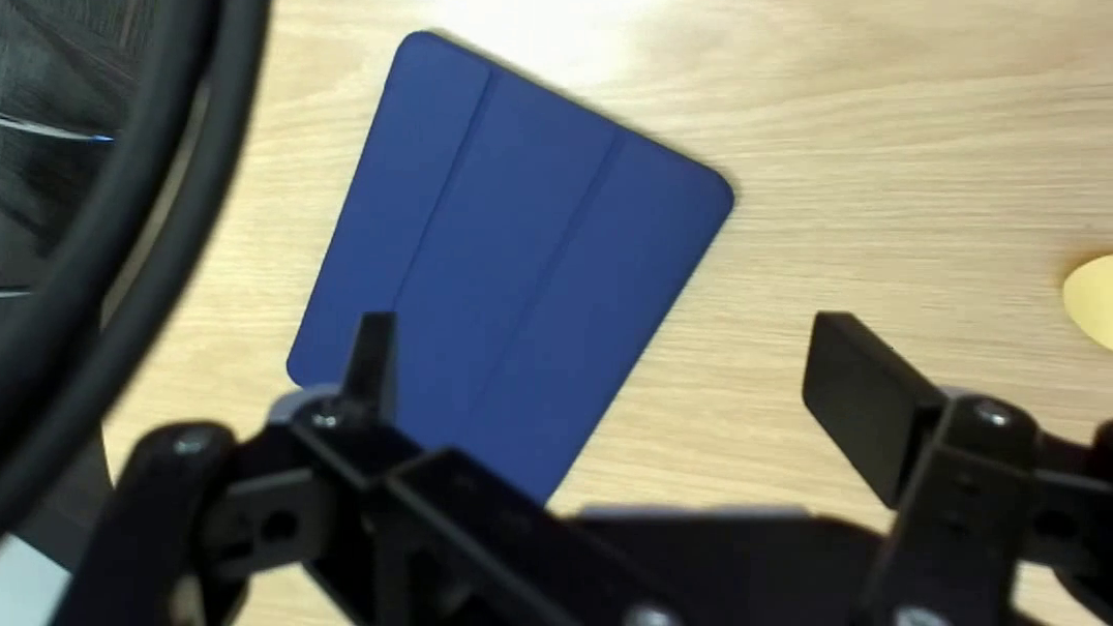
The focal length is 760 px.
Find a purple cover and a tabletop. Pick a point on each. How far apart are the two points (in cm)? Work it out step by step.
Purple cover: at (504, 264), depth: about 44.6 cm
Tabletop: at (877, 140), depth: about 37.3 cm
Offset in the image plane: about 18.9 cm
Depth offset = 44.6 - 37.3 = 7.3 cm
Distance = sqrt(offset in the image plane^2 + depth offset^2) = sqrt(18.9^2 + 7.3^2) = 20.3 cm
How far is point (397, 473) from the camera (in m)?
0.094
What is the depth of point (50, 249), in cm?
163.6
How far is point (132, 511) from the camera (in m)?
0.093
